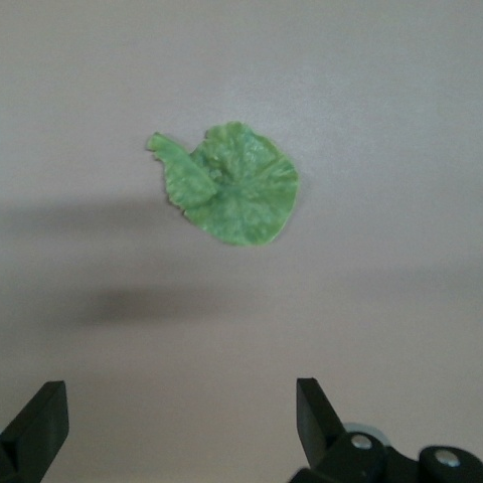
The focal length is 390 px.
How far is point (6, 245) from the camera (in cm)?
37.2
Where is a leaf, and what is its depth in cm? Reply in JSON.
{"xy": [233, 186], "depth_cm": 36.0}
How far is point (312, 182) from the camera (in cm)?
36.7
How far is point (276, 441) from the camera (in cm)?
41.4
